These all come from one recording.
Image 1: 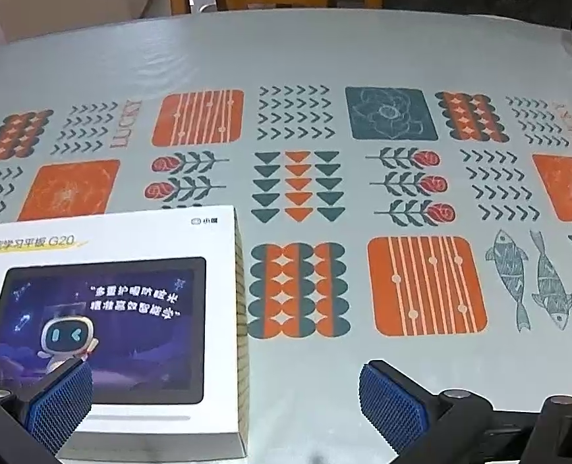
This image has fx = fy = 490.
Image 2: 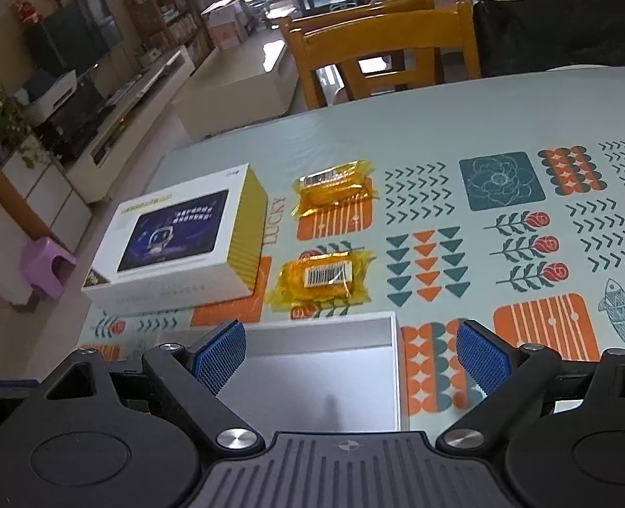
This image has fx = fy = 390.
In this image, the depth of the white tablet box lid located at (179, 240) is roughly 47 centimeters.
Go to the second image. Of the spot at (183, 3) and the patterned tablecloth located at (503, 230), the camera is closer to the patterned tablecloth located at (503, 230).
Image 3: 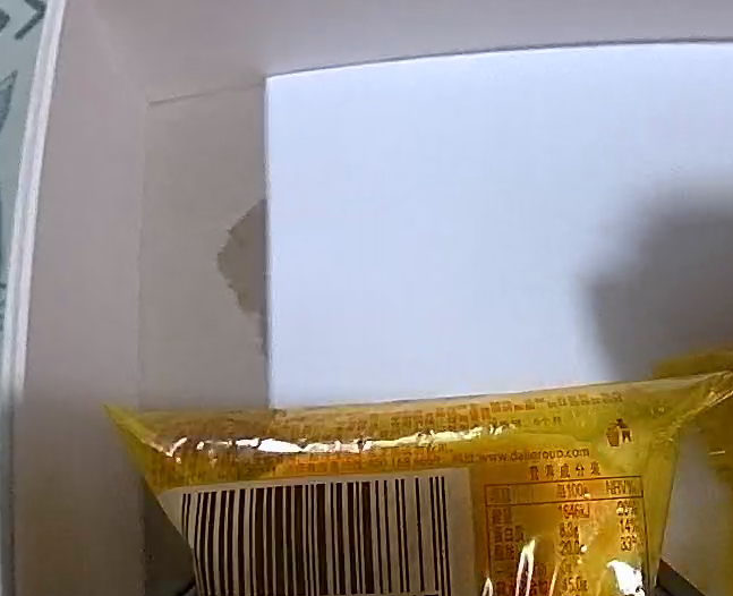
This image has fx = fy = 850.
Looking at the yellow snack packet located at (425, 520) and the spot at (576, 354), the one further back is the spot at (576, 354).
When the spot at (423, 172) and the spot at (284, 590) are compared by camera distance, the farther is the spot at (423, 172).
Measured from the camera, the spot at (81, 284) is 17 centimeters away.
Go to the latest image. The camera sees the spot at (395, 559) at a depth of 11 centimeters.
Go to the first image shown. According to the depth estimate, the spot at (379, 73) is 62 centimeters from the camera.
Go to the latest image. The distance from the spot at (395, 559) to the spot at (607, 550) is 3 centimeters.
